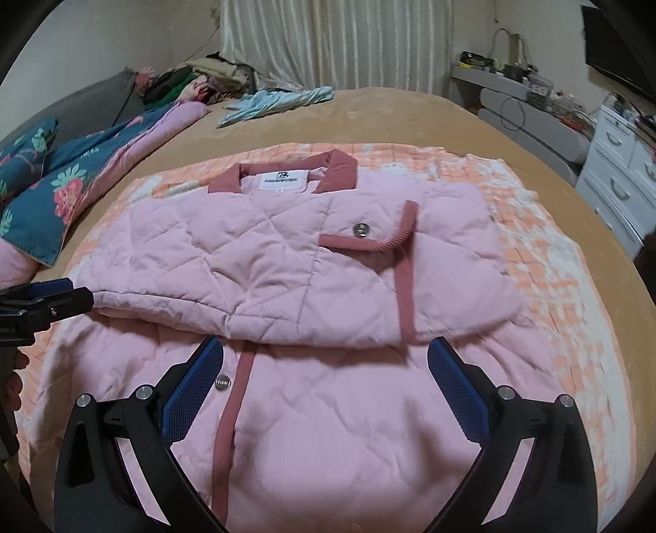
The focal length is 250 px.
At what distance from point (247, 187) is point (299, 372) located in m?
0.306

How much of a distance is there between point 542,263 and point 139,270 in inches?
18.18

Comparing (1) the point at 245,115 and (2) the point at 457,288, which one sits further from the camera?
(1) the point at 245,115

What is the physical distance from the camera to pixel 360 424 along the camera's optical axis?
0.461ft

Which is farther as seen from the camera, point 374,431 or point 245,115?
point 245,115

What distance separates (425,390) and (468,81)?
2558 millimetres

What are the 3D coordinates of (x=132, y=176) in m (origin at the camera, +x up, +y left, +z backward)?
(0.307, 0.646, -0.610)

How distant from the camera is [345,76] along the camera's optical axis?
1.923 m

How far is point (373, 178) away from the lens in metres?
0.342

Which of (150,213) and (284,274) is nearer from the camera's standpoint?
(284,274)

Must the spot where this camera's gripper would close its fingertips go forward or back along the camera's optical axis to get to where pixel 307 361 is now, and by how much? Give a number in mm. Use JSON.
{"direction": "forward", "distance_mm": 48}

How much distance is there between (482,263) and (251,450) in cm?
23.1

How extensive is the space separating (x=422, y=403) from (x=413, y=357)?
3.7 cm

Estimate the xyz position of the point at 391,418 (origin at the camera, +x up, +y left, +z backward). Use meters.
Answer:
(-0.099, -0.043, -0.142)

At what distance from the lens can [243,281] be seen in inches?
7.46

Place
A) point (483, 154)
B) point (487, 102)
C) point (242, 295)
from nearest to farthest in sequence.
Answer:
point (242, 295) < point (483, 154) < point (487, 102)

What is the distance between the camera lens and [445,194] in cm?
25.1

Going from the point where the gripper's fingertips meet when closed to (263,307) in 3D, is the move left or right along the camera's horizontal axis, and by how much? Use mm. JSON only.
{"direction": "left", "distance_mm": 46}

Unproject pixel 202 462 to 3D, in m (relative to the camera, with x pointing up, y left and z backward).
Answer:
(-0.134, 0.085, -0.119)

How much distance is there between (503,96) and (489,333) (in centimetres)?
195.1

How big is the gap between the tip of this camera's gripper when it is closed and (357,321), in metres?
0.036

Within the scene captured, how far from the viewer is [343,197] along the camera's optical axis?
0.236 metres

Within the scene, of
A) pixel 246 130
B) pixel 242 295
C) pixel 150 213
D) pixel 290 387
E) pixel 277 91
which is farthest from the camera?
pixel 277 91

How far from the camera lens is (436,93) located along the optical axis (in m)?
1.937

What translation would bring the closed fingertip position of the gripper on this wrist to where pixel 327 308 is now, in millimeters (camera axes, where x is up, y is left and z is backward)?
(10, 0, -40)

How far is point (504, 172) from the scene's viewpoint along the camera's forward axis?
0.405 m

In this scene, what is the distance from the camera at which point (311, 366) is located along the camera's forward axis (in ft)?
0.571
